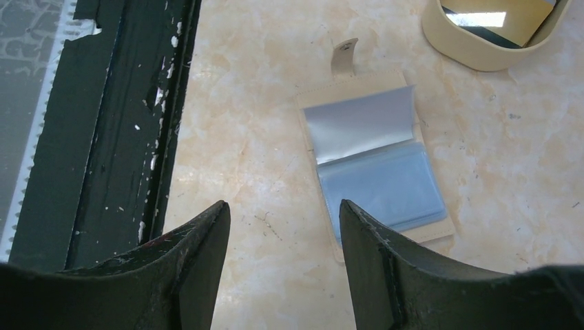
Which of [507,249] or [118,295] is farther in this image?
[507,249]

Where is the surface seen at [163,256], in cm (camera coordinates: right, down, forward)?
(-3.5, 2.4, 8.0)

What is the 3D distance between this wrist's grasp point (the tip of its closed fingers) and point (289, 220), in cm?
11.8

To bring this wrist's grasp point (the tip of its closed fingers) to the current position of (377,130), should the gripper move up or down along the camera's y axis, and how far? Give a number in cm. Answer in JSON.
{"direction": "up", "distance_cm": 5.3}

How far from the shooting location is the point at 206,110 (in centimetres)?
28.6

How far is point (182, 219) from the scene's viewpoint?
26.9 cm

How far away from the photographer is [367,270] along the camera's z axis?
99 millimetres

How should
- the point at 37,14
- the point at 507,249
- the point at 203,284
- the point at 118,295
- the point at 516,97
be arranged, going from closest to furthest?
the point at 118,295 < the point at 203,284 < the point at 507,249 < the point at 516,97 < the point at 37,14

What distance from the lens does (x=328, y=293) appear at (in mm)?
252

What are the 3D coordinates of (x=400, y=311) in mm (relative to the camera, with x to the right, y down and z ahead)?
(26, 35, 71)

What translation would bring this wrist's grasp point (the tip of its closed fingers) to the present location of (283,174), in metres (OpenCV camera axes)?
(-0.004, -0.013, 0.122)

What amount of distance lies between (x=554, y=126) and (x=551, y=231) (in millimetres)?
94

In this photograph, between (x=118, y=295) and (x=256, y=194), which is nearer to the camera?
(x=118, y=295)

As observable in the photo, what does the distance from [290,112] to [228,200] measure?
99mm

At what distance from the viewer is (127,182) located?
0.275 metres

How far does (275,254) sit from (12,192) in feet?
0.825

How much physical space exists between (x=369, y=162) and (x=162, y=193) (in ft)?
0.624

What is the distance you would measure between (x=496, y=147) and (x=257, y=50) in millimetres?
241

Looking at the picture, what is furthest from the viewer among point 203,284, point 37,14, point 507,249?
point 37,14

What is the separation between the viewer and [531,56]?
0.279 meters

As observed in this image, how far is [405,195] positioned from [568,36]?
0.226m

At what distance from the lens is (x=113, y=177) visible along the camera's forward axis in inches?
10.85

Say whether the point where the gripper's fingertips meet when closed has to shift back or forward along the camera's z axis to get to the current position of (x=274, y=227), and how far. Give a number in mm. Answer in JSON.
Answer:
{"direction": "forward", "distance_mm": 114}

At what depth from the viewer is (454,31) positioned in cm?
26.0

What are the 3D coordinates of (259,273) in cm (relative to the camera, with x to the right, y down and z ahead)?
(-2.8, 9.2, 25.7)

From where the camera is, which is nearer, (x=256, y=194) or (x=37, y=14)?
(x=256, y=194)

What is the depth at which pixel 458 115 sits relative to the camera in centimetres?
27.3
